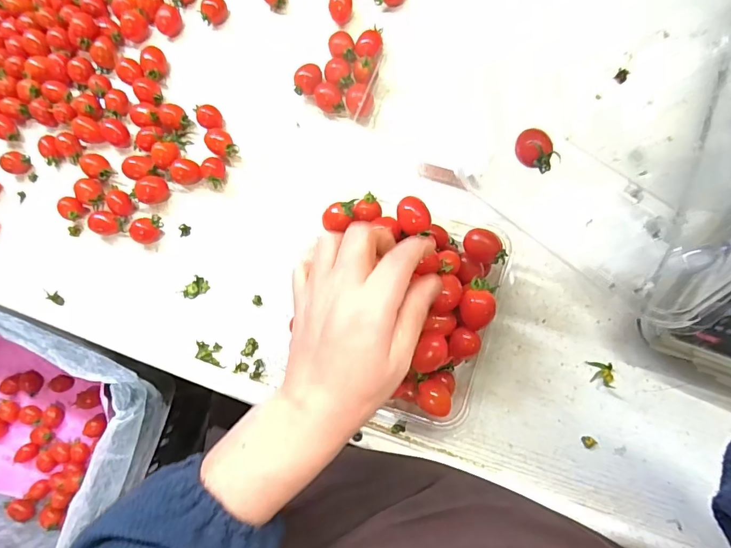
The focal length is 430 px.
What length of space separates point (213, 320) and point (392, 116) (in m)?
0.267

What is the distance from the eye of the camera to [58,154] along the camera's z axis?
17.66 inches

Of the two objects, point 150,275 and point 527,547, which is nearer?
point 527,547

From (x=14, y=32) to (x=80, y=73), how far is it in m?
0.104

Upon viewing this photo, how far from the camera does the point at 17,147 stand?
46.5cm

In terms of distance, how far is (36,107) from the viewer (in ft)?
1.463

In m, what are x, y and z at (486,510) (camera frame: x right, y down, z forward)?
(0.081, 0.160, 0.286)

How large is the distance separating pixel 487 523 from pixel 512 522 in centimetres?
1.6

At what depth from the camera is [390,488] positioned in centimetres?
33.3

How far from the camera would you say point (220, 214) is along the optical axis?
43.0cm

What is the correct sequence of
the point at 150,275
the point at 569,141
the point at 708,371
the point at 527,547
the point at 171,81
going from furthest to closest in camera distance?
the point at 171,81 → the point at 150,275 → the point at 708,371 → the point at 569,141 → the point at 527,547

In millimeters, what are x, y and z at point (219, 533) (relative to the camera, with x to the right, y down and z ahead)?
(-81, 144, 232)

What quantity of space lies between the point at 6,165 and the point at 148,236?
0.602 feet

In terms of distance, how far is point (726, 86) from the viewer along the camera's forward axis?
0.684 ft

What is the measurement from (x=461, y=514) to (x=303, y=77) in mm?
405

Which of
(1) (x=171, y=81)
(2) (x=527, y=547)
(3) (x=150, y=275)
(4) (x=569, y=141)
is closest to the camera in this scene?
(2) (x=527, y=547)

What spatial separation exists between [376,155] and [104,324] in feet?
1.047

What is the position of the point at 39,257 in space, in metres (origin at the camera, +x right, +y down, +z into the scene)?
(-0.342, -0.017, 0.439)

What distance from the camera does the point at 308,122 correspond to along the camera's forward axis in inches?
17.24

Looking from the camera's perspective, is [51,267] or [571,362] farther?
[51,267]

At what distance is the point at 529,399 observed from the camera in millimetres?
372

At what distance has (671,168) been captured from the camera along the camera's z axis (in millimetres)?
250
